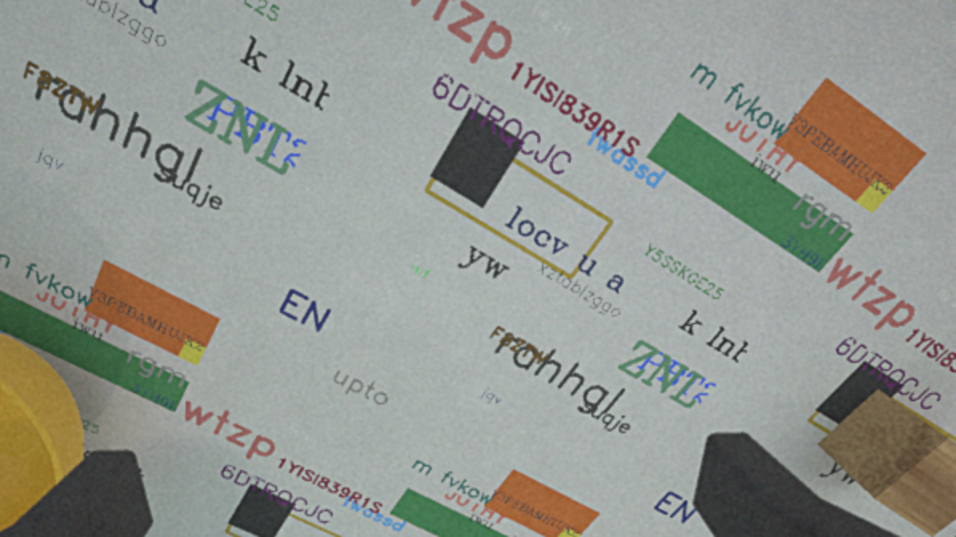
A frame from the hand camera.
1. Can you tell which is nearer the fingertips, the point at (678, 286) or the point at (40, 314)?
The point at (678, 286).
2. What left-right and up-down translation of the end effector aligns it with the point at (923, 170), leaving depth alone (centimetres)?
20.5 centimeters to the right, 3.5 centimeters up.
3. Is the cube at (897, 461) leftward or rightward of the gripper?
Right.
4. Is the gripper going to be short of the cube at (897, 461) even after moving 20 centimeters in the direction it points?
No.
